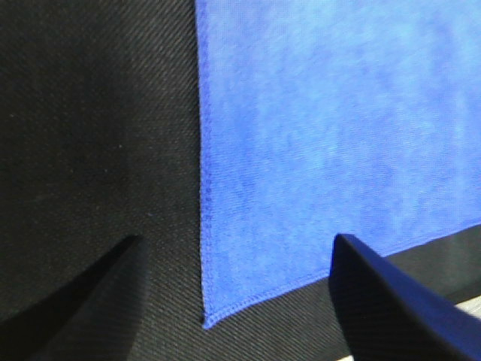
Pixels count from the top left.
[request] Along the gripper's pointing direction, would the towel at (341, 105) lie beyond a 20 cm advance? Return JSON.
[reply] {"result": false}
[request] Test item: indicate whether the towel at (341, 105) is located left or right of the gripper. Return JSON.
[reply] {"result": "right"}
